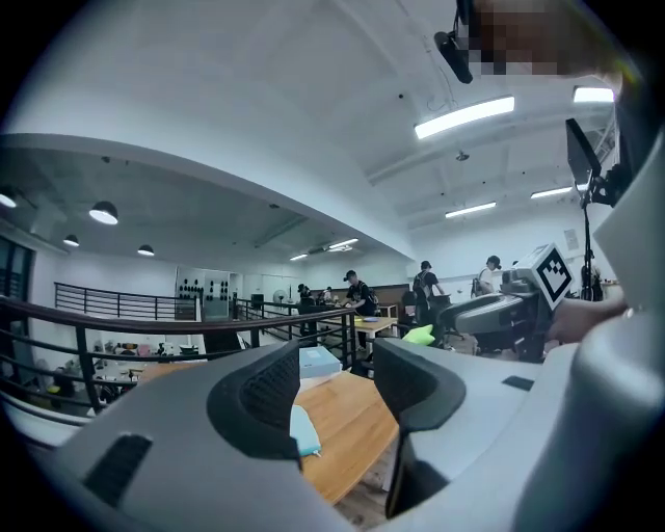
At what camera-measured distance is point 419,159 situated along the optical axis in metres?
2.261

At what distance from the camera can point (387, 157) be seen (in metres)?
2.495

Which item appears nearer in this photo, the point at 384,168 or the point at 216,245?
the point at 384,168

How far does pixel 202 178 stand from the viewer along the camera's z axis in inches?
37.86

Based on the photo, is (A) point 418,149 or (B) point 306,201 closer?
(B) point 306,201

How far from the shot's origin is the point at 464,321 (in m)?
0.159

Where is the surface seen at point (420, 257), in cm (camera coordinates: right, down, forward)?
(269.8, -24.2, 454.3)

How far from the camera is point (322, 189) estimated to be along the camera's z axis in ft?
6.135

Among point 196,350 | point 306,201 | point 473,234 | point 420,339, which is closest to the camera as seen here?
point 420,339

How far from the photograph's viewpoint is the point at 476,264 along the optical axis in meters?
3.564

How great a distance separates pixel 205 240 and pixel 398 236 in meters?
5.827

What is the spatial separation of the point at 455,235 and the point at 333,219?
4190 mm

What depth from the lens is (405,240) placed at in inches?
163.90

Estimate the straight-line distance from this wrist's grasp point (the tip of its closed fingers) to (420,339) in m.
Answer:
1.292

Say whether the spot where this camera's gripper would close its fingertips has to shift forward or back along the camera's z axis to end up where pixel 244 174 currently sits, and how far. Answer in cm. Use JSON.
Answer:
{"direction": "forward", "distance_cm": 99.8}

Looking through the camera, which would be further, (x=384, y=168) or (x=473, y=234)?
(x=473, y=234)

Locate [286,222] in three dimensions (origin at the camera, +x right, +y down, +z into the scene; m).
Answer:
(-1.404, -1.243, 4.443)

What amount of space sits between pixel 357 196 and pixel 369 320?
6.669 feet

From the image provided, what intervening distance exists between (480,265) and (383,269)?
2974mm

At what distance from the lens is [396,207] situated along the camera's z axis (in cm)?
387.9

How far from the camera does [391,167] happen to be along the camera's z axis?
2543 millimetres

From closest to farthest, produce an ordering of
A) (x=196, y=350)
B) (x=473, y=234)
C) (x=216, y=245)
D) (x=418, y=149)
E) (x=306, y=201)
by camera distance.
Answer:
(x=306, y=201), (x=418, y=149), (x=196, y=350), (x=473, y=234), (x=216, y=245)

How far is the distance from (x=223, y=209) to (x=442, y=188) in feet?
17.532

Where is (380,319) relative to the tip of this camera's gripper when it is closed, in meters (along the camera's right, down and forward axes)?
(0.748, 0.829, 2.289)

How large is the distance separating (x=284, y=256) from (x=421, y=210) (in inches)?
194.99

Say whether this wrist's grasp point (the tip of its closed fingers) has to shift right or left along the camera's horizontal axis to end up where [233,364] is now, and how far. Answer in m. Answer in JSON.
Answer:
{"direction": "left", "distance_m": 0.052}

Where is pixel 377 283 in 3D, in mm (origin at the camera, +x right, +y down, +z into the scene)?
(1491, 623, 5211)
